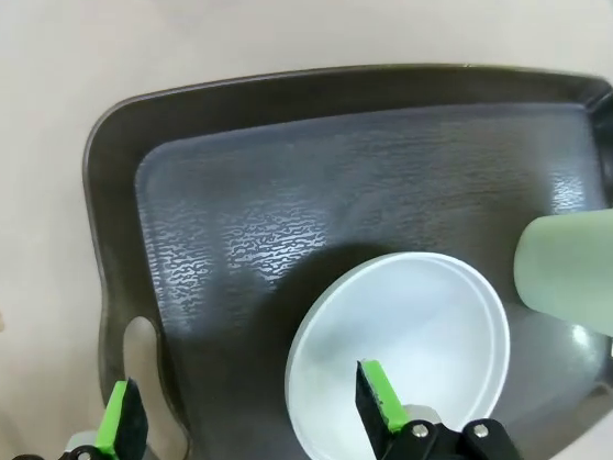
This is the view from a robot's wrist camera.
Straight-line distance, the point at (407, 340) to the point at (522, 14)?
(A) 27.1 centimeters
(B) 16.2 centimeters
(C) 5.8 centimeters
(D) 9.7 centimeters
Answer: A
i need the depth for the point at (64, 51)
(A) 17.9 centimeters
(B) 9.9 centimeters
Answer: A
Checking: how far is the point at (505, 244) from my camera right now?
(A) 24.4 centimeters
(B) 12.1 centimeters
(C) 49.3 centimeters
Answer: A
